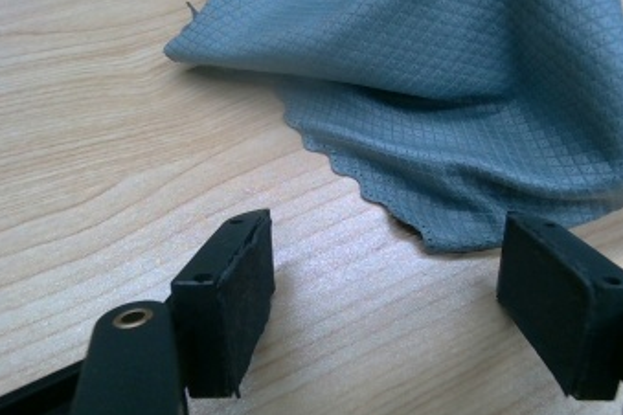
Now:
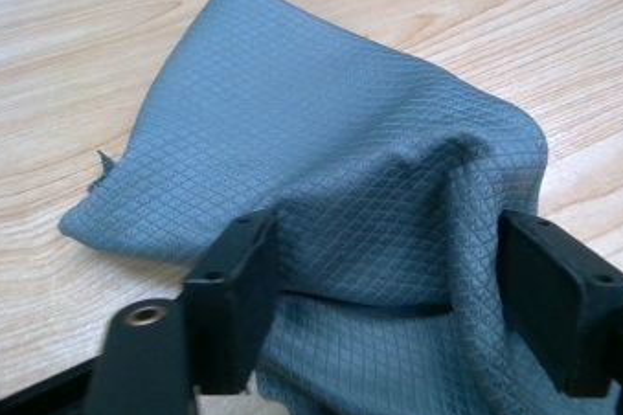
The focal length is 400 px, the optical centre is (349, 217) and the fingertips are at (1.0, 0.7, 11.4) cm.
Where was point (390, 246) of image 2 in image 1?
[452, 38]
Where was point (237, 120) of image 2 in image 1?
out of view
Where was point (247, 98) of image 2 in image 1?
out of view
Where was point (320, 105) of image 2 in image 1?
out of view
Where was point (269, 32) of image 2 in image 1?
out of view
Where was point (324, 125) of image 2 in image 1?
out of view
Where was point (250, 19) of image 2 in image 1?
out of view
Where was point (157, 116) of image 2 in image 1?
out of view
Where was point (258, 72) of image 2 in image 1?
out of view
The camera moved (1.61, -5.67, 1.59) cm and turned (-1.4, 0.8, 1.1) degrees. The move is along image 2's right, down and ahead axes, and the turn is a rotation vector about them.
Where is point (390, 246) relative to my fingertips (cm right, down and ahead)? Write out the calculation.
Match in image 1: (452, 38)
Lens distortion: small
Corrected for the turn = (452, 38) rotated by (1.4, -0.8, -1.1) degrees = (444, 25)
Parallax in y = 25 − 246 = -221 px
Pixels from centre = 25 − 217 = -192 px
Depth = (focal length × move down − pixels from centre × move ahead) ÷ parallax = (400 × (-5.67) − (-192) × 1.59) ÷ (-221) = (-2268 − (-305.28)) ÷ (-221) = -1962.72 ÷ (-221) = 8.9 cm
Right of the camera = (x − centre x) × depth ÷ focal length = (390 − 349) × 8.9 ÷ 400 = 0.9 cm
Down from the camera = (y − centre y) × depth ÷ focal length = (246 − 217) × 8.9 ÷ 400 = 0.6 cm
Offset = (right, down, depth) − fingertips = (0.9, 0.6, 8.9) − (1.0, 0.7, 11.4) = (-0.1, -0.1, -2.5) cm
Between the fingers? yes
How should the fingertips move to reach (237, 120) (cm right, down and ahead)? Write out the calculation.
Match in image 1: out of view, so can't triangulate
Estimated depth ≈ 13.0 cm
Right of the camera = (x − centre x) × depth ÷ focal length = (237 − 349) × 13.0 ÷ 400 = -3.6 cm
Down from the camera = (y − centre y) × depth ÷ focal length = (120 − 217) × 13.0 ÷ 400 = -3.2 cm
Offset = (right, down, depth) − fingertips = (-3.6, -3.2, 13.0) − (1.0, 0.7, 11.4) = (-4.6, -3.9, 1.6) cm
Between the fingers? no
